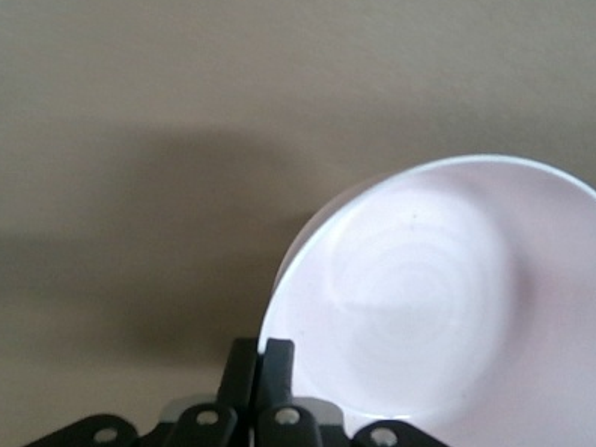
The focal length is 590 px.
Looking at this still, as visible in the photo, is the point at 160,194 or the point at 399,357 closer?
the point at 399,357

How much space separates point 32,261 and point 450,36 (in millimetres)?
226

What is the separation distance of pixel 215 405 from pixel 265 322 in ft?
0.109

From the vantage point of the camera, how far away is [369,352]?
0.205 meters

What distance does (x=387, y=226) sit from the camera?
7.61 inches

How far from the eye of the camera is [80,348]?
0.281m

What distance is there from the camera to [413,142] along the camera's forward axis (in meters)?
0.293

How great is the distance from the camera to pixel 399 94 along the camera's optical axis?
0.284 metres

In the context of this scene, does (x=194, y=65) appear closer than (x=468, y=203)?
No

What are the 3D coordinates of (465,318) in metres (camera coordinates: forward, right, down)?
(0.204, 0.058, 0.032)

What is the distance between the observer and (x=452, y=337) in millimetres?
206

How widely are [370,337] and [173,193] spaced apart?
120 millimetres

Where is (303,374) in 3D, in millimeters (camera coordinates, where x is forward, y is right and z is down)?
(201, 2, 50)

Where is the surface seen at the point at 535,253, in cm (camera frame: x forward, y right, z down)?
(18.9, 7.6, 1.0)

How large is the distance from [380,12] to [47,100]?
6.19 inches

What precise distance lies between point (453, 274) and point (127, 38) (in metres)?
0.169

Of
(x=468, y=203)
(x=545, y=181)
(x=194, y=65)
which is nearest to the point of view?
(x=545, y=181)

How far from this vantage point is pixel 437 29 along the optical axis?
0.280 metres

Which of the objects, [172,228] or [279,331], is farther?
[172,228]

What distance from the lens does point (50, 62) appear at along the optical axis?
0.805 feet

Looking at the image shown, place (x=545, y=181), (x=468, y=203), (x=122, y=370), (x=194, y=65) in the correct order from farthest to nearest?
(x=122, y=370) → (x=194, y=65) → (x=468, y=203) → (x=545, y=181)

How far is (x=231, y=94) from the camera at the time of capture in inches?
10.48
